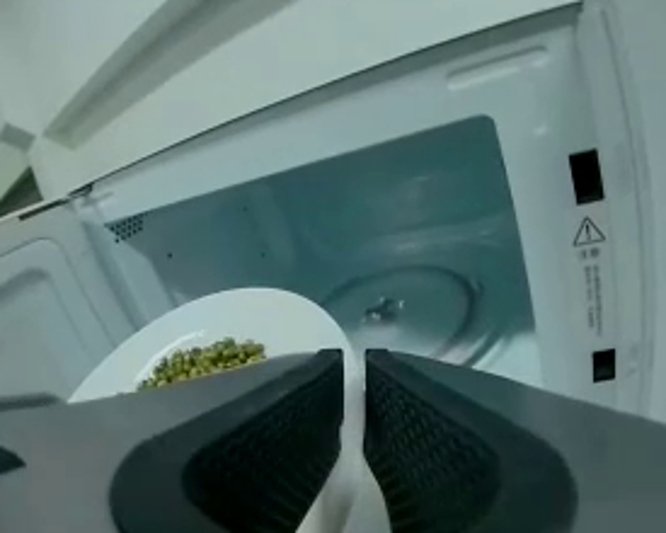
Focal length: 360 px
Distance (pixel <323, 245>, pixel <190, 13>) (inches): 39.6
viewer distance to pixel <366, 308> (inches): 14.9
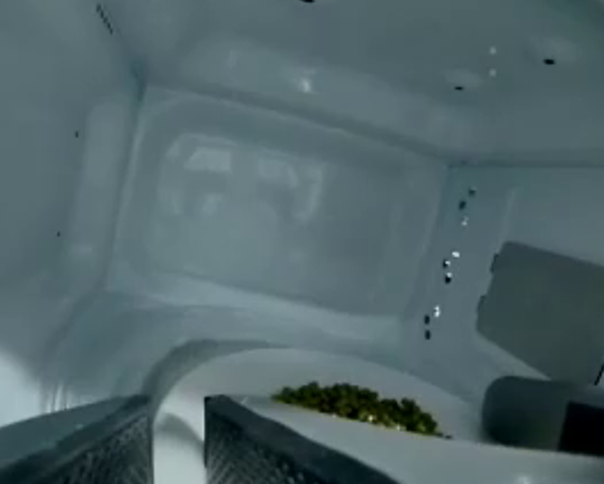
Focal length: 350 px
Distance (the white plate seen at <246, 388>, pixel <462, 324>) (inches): 8.3
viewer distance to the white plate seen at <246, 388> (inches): 5.1
